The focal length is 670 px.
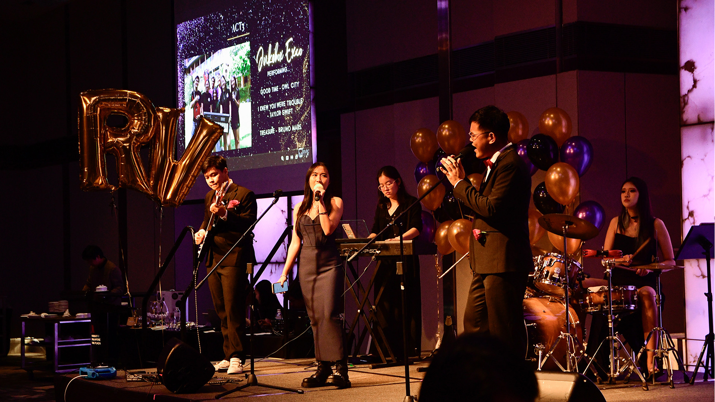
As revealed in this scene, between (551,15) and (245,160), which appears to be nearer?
(551,15)

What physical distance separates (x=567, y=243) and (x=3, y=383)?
618 centimetres

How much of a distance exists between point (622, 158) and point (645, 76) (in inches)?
32.9

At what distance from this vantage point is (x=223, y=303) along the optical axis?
5.09 m

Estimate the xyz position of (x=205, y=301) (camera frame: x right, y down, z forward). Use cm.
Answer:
(-237, 157, 1035)

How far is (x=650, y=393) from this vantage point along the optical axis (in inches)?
163

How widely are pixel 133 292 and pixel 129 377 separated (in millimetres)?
5485

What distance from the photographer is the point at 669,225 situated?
6082mm

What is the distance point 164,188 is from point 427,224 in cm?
241

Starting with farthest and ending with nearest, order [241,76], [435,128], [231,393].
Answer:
[241,76] > [435,128] > [231,393]

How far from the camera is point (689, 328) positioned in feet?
19.0

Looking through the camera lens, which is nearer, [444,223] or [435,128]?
[444,223]

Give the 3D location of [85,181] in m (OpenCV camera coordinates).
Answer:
(-2.38, -0.17, 5.84)

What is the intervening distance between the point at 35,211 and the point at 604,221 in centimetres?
982

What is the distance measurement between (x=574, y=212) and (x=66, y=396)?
4220 mm

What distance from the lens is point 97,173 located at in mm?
5852

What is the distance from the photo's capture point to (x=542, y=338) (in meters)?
4.53

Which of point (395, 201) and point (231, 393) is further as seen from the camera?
point (395, 201)

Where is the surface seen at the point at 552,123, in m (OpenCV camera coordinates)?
(1.59, -0.63, 5.41)

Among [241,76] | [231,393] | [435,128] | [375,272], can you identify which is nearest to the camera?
[231,393]

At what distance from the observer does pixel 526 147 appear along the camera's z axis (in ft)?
17.8

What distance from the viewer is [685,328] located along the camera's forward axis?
237 inches

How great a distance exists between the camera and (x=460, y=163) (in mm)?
3301
